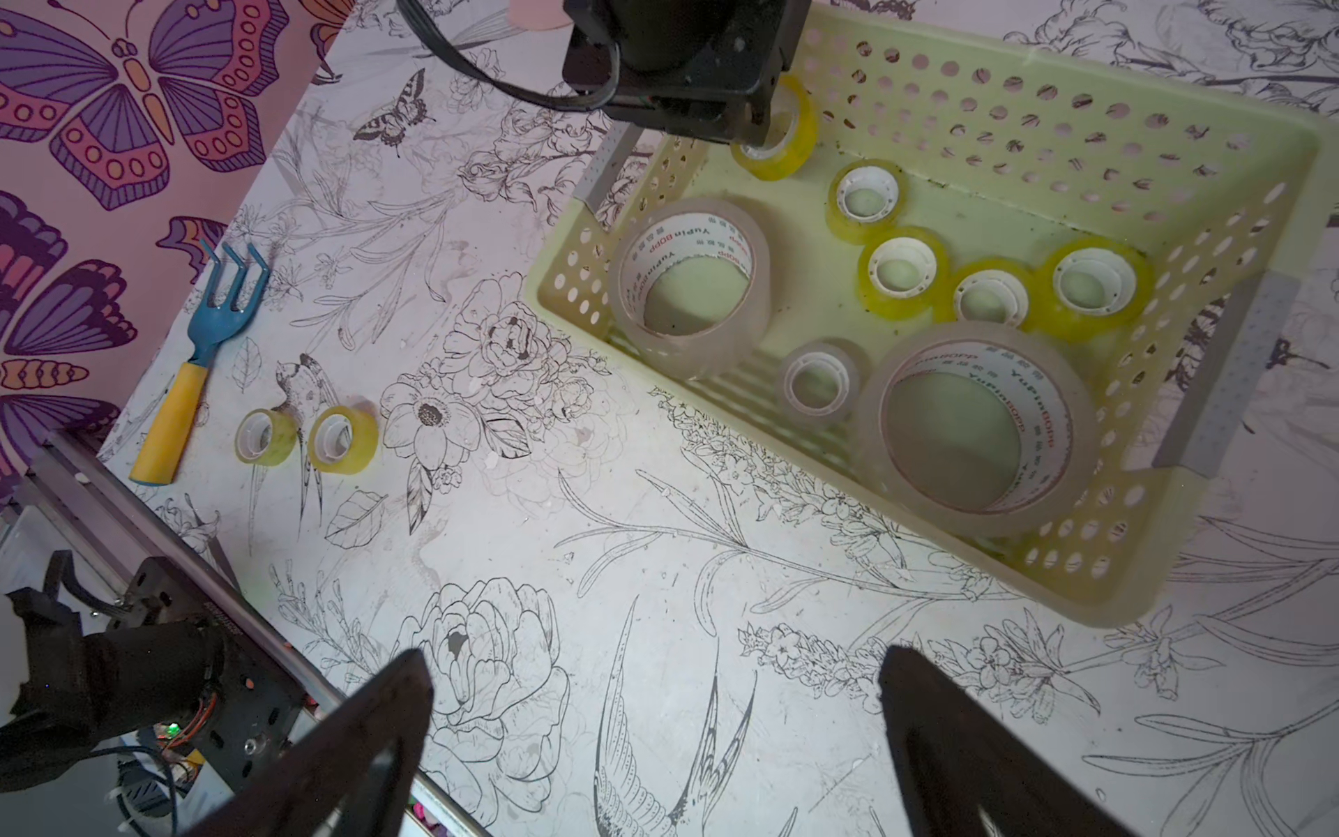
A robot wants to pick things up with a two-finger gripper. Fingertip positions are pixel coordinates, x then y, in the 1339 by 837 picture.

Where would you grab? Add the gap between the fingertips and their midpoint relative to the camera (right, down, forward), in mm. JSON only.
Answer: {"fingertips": [[259, 478], [282, 399]], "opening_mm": 63, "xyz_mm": [-319, 21, 389]}

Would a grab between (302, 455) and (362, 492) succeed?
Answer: No

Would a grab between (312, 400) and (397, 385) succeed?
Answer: No

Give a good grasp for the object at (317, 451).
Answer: [[334, 488], [361, 395]]

